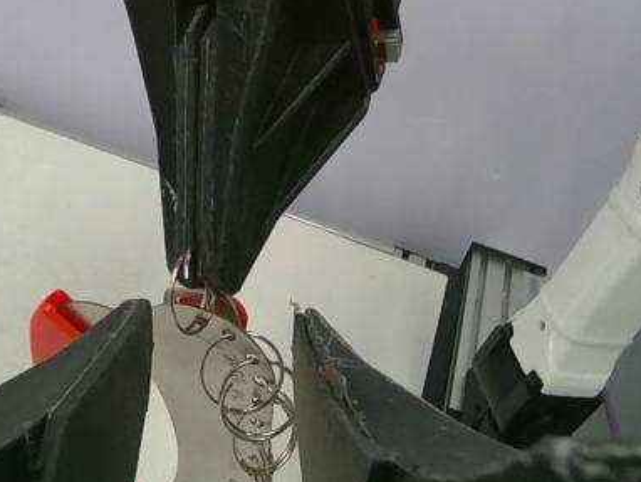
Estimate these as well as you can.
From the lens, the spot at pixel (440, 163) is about 79.0 cm away.
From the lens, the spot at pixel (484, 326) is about 74.8 cm away.
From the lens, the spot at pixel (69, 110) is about 88.1 cm away.
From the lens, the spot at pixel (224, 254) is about 16.8 cm away.
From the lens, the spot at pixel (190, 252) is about 17.0 cm away.
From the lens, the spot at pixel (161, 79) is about 16.8 cm away.
